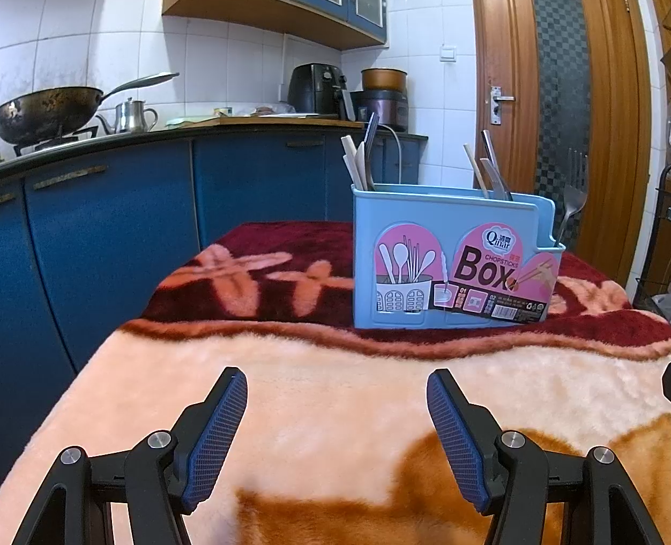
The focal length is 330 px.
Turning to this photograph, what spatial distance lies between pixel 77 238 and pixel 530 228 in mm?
691

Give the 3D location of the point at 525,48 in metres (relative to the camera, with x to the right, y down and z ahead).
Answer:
(0.826, -1.000, 1.028)

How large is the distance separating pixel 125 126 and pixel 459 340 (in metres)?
1.092

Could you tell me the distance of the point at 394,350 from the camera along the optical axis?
0.228m

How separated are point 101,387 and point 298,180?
844 millimetres

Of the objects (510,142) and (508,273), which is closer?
(508,273)

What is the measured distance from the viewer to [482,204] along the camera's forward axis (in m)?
0.221

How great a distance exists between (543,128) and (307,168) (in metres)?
1.054

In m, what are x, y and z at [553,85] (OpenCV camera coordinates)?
(0.944, -0.830, 1.038)

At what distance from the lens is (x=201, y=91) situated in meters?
1.077

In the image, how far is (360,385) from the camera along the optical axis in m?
0.194

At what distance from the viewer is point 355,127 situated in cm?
104.8

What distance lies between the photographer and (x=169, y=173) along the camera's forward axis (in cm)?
62.0

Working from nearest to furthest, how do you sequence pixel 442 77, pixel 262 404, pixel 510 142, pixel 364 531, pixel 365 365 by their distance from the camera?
1. pixel 364 531
2. pixel 262 404
3. pixel 365 365
4. pixel 510 142
5. pixel 442 77

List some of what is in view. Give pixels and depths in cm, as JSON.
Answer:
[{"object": "steel fork", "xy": [574, 199], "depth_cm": 21.9}]

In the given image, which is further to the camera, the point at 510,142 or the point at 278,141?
the point at 510,142

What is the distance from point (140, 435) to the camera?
0.146 meters

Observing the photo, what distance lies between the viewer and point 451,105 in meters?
1.409
